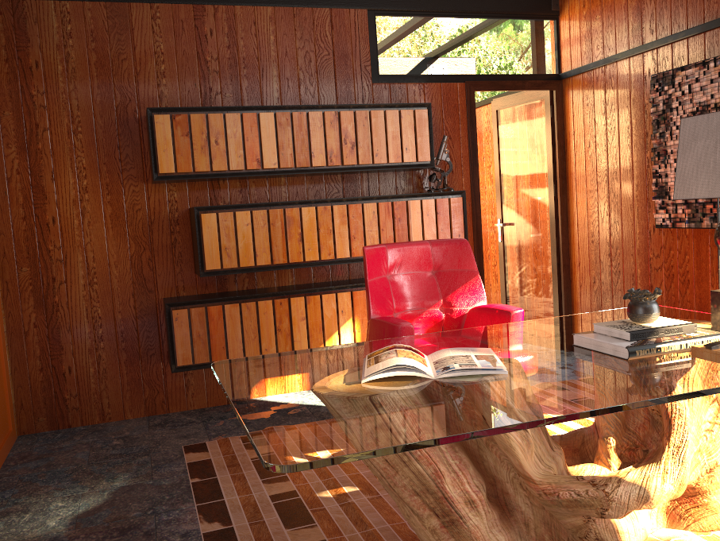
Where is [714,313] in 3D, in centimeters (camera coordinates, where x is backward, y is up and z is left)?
(-239, -15, -121)

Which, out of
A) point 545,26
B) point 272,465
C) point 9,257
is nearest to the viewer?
point 272,465

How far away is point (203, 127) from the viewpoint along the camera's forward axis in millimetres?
3862

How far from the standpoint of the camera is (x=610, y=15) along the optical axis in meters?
4.33

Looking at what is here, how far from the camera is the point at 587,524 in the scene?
2.17m

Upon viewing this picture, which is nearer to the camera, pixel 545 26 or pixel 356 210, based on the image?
pixel 356 210

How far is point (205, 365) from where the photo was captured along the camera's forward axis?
3969mm

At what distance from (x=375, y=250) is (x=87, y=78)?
1966mm

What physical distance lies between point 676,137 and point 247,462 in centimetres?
282

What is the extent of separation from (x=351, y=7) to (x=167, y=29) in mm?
1124

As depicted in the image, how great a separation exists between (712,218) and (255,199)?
2.56 meters

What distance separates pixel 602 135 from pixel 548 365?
9.45 ft

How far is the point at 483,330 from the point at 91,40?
278cm

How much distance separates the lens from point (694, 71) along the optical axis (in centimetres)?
364

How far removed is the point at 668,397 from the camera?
5.53 ft

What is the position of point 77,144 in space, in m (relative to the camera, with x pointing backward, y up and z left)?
(-3.97, 0.70, 1.58)

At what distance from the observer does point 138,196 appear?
4.09m

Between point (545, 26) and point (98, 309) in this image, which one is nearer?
point (98, 309)

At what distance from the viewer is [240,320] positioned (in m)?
4.02

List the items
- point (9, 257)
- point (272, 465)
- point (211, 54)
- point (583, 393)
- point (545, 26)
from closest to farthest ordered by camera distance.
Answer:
point (272, 465), point (583, 393), point (9, 257), point (211, 54), point (545, 26)

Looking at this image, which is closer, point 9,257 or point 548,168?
point 9,257

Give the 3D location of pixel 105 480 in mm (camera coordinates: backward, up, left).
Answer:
(-3182, -940, 1139)

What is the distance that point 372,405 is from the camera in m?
1.79
